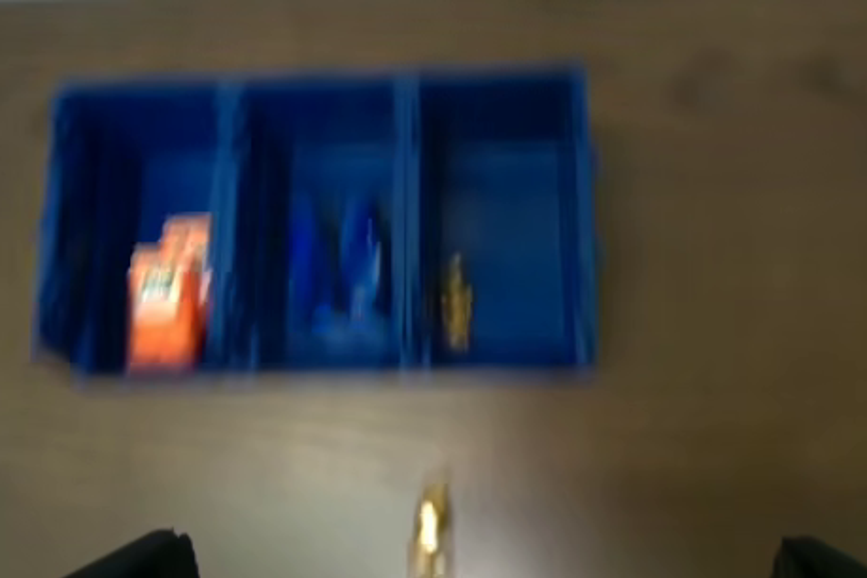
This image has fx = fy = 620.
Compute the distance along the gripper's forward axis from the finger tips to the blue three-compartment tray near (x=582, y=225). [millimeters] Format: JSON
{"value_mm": 249}
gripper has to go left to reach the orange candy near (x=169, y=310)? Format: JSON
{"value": true}
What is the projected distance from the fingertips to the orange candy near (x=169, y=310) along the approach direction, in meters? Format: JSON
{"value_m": 0.251}
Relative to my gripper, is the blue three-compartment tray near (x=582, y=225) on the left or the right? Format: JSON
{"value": "right"}
